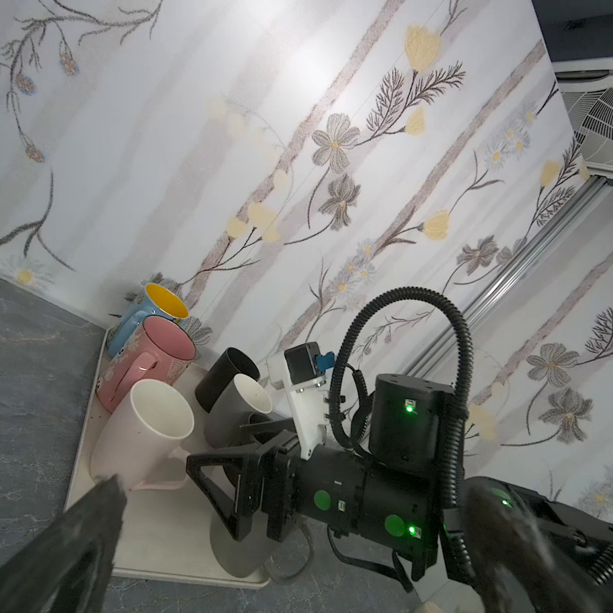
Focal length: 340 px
Query: In the direction the gripper is pointing, how far off is the beige tray located at (162,547) (centimeters)? Answer in JSON.
Result: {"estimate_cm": 16.4}
Query: As the gripper's camera sees it, which way, up or down, to aim at the beige tray located at (162,547)? Answer in JSON.
Result: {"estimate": "down"}
Query: If the gripper moves 20 centimeters in the direction it points, is it still short of the pink mug located at (159,350), or not? Answer in JSON.
Result: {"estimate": true}
Query: lateral delta fingertips to the beige tray located at (162,547)
(in centimeters) Answer in JSON. Count right as positive.
Result: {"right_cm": -13.9}
Query: Is the pink mug located at (159,350) on the gripper's right or left side? Answer in JSON.
Result: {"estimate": "left"}
